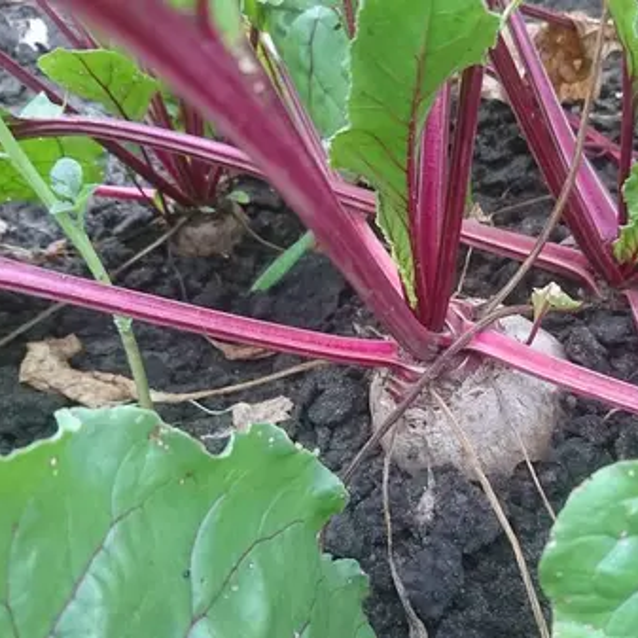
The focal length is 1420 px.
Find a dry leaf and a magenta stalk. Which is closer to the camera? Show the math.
Dry leaf: at (106, 385), depth ≈ 60.3 cm
Magenta stalk: at (593, 383), depth ≈ 50.2 cm
Compare the depths: 50.2 < 60.3
Answer: magenta stalk
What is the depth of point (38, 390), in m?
0.60
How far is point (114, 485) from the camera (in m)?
0.40
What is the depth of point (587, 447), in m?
0.54
